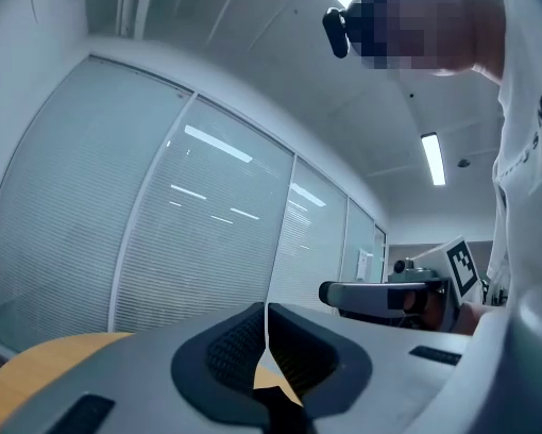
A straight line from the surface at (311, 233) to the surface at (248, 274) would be 2.7 ft long.
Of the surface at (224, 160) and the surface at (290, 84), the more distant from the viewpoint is the surface at (290, 84).
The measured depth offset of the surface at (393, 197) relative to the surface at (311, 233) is 5.1 ft.
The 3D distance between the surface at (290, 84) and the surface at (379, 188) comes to 8.7 ft.
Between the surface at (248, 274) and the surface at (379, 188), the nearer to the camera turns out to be the surface at (248, 274).
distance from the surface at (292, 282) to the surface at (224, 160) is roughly 4.1 ft
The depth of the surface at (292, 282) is 4.8 ft.
